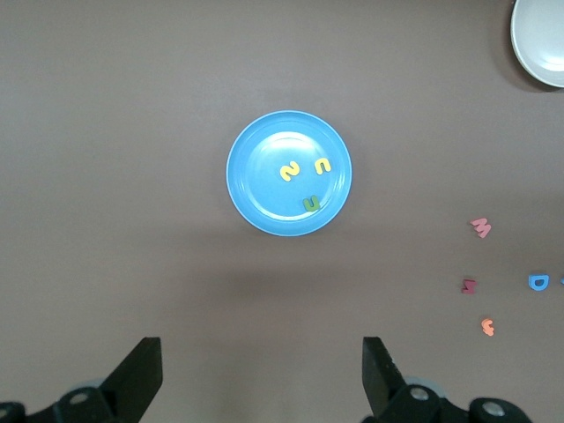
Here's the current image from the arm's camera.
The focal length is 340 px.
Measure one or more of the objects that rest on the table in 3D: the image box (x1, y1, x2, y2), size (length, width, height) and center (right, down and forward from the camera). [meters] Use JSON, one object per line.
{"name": "blue plate", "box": [226, 110, 352, 236], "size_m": [0.193, 0.193, 0.020], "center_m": [0.012, -0.060, 0.553]}

